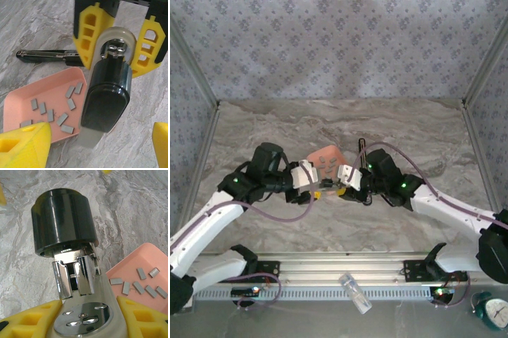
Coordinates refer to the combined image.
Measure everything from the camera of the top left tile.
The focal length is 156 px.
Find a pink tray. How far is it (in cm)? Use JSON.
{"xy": [18, 100], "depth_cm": 35.6}
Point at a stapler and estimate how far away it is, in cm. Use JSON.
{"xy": [105, 96], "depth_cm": 9.3}
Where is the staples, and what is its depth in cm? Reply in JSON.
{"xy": [71, 104], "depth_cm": 32.9}
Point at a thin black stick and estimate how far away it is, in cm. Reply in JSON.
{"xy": [43, 55], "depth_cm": 38.3}
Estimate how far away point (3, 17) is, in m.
0.54
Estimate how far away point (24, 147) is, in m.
0.06
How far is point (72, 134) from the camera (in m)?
0.31
